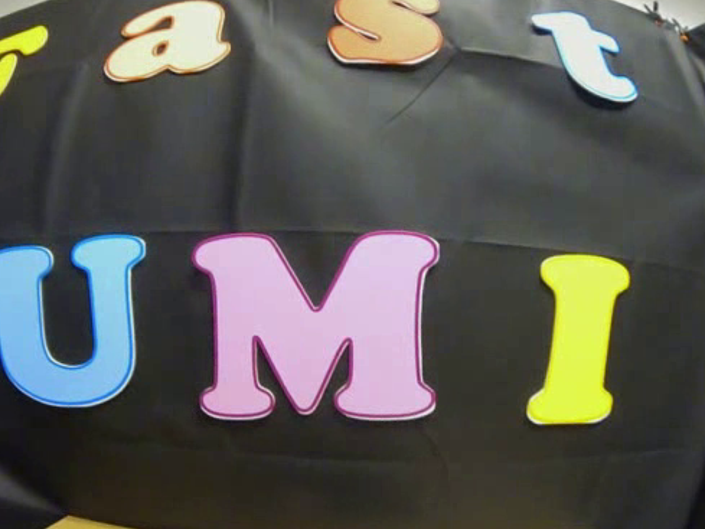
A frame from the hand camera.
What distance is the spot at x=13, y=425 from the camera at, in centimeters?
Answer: 66.8 centimeters.
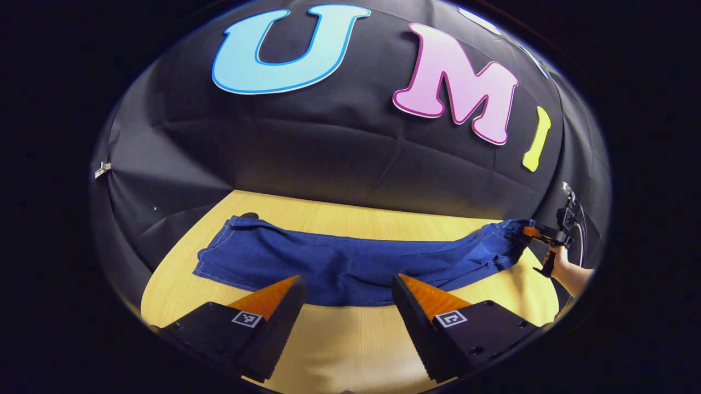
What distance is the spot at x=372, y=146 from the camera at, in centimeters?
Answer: 32.6 centimeters.
